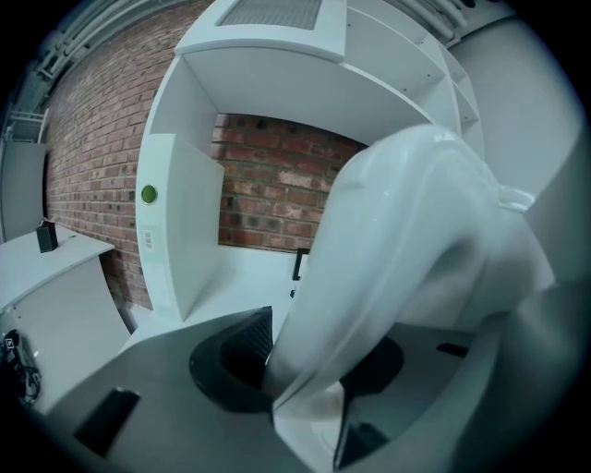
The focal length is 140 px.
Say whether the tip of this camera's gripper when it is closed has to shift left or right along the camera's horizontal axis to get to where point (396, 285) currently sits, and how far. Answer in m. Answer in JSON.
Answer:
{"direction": "right", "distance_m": 0.028}

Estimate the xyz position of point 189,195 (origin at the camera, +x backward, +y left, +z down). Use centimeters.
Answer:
(-21.1, 18.9, -7.6)

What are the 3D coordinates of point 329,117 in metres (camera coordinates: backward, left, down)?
(-0.315, -0.095, -0.335)

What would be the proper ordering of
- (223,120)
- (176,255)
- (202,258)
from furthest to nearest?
(223,120) > (202,258) > (176,255)

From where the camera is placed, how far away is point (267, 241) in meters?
0.53

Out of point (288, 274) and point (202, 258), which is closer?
point (202, 258)

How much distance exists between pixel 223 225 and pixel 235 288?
0.25 metres

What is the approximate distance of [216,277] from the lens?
0.38 m

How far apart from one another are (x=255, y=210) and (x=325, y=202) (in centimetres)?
26.3

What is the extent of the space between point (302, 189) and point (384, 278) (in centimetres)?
48.7

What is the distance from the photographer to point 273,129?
16.45 inches

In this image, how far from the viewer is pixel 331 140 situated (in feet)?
1.49

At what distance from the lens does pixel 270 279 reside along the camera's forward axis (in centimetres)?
44.0

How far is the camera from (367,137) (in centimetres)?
36.5

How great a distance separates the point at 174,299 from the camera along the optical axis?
0.19 meters

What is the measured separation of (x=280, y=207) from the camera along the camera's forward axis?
499 millimetres

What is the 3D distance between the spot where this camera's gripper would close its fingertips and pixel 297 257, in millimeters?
333

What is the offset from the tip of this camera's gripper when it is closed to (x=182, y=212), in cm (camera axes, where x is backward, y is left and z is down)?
(-8.8, 19.9, -9.5)

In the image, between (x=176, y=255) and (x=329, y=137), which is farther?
(x=329, y=137)

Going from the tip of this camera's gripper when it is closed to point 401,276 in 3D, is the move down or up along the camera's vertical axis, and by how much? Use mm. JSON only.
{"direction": "up", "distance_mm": 39}

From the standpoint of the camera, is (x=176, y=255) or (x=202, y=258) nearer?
(x=176, y=255)

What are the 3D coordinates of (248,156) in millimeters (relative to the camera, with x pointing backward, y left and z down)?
(-433, 161, -281)

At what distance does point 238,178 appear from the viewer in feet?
1.48

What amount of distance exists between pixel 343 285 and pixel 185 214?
0.27m

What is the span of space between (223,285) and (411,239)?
0.41 meters

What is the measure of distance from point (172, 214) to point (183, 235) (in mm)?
51

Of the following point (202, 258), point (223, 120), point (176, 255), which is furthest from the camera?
point (223, 120)
